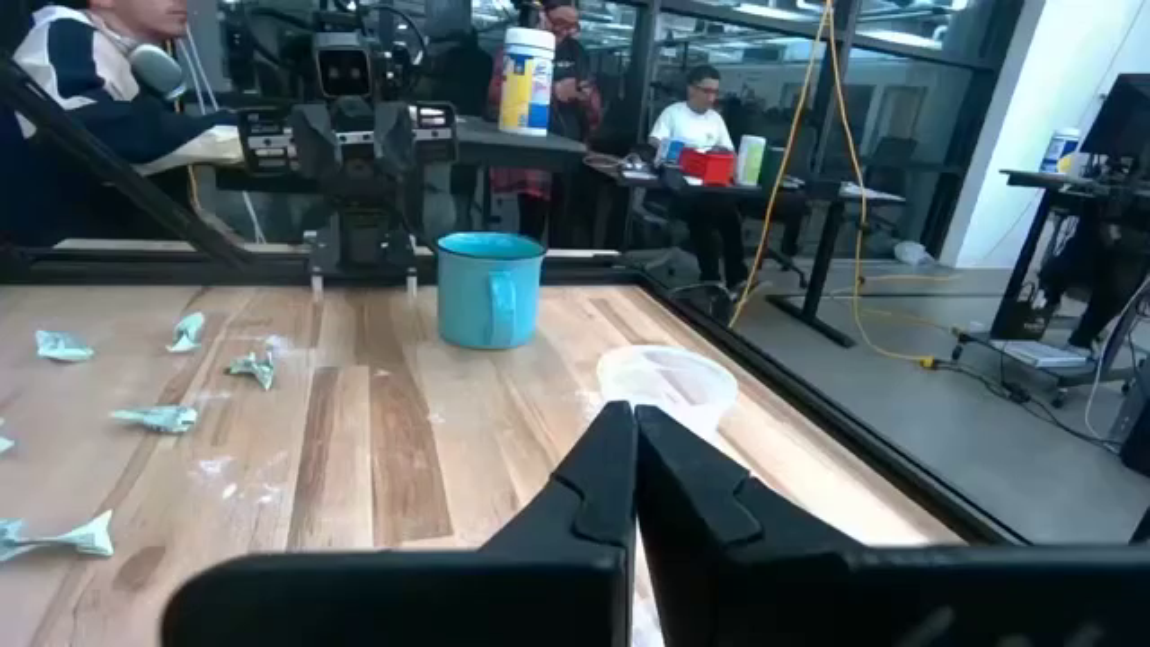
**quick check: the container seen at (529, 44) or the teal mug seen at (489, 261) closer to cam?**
the teal mug

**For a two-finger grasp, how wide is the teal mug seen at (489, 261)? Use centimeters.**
9.5 cm

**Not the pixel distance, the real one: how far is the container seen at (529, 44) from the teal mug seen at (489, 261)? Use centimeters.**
90.8 cm

